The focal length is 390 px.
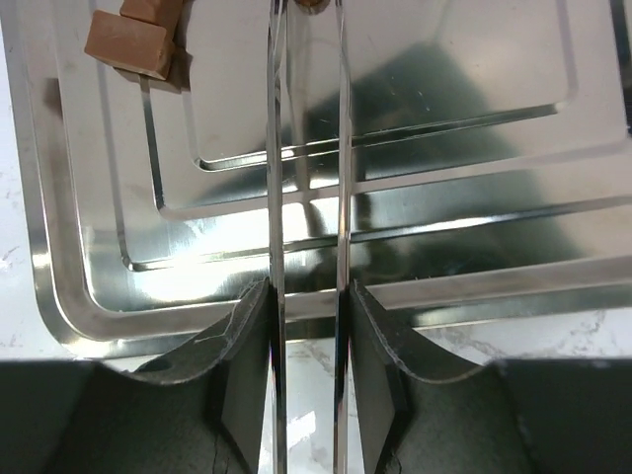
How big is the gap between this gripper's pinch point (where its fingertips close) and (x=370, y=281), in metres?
0.040

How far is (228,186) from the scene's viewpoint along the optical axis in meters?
0.187

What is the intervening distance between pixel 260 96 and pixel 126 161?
7.5 centimetres

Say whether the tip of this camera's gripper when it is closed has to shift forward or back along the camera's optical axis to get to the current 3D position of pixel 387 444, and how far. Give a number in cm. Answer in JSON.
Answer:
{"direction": "back", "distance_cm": 8.0}

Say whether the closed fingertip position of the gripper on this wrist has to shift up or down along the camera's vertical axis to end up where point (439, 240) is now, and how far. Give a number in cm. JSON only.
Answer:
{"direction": "up", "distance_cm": 2.0}

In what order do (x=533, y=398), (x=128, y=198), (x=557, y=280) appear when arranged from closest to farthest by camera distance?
(x=533, y=398)
(x=557, y=280)
(x=128, y=198)

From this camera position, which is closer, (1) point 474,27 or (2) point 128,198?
(1) point 474,27

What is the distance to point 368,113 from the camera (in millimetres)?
178

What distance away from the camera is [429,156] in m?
0.175

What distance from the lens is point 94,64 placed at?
0.197 m

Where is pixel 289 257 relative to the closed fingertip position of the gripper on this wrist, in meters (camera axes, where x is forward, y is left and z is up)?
(0.034, 0.010, 0.012)

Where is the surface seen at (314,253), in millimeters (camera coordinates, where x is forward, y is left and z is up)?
(182, 0, -7)

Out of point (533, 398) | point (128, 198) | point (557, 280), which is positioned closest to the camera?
point (533, 398)

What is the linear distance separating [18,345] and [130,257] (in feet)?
0.268

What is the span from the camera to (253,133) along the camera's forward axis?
18.6 cm

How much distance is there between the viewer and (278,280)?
181 mm

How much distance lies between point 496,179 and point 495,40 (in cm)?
6.2

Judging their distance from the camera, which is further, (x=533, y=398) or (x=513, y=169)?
(x=513, y=169)

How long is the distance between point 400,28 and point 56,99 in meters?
0.176

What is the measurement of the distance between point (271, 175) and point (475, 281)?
0.105 meters

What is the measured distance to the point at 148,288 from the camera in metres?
0.193

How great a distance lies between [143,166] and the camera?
7.61 inches

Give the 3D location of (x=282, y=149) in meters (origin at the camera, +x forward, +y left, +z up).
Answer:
(0.184, 0.015, 0.042)

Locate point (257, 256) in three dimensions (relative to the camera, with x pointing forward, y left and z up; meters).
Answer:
(0.185, 0.027, -0.009)

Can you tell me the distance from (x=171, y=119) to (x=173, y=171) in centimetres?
2.6

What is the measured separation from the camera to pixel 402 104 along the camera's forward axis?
0.176m

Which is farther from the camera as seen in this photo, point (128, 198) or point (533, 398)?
point (128, 198)
